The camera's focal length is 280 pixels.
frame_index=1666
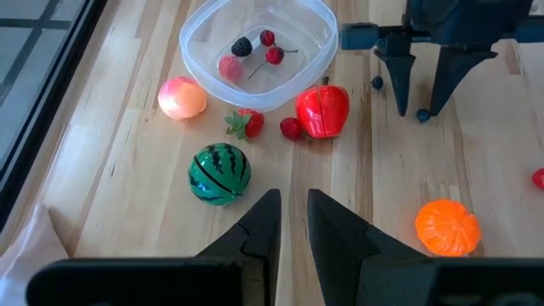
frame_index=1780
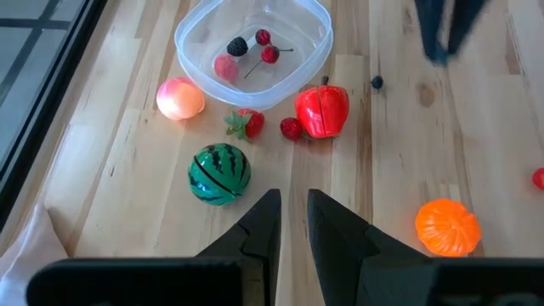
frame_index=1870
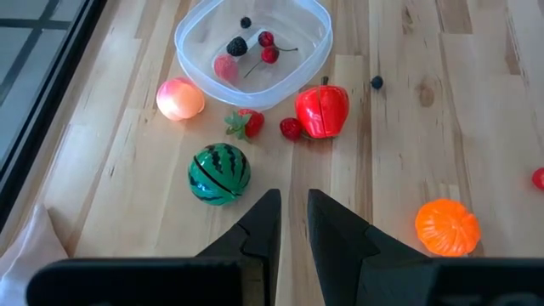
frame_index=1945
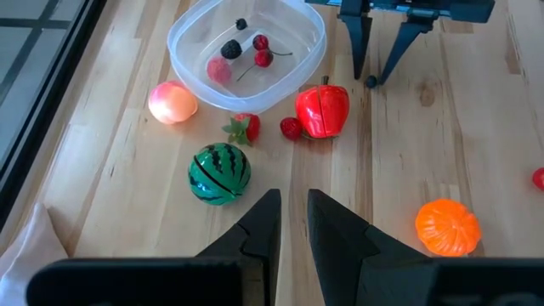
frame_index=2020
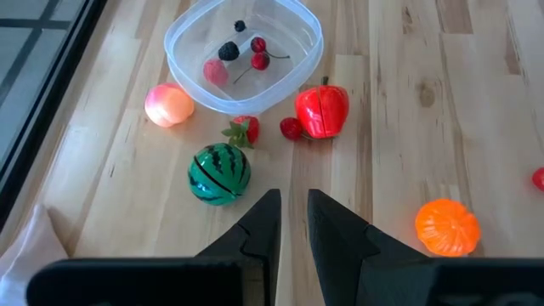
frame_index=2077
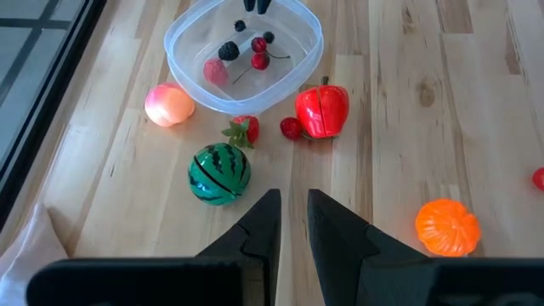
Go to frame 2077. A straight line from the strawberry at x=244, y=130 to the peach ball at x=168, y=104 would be 0.09 m long.
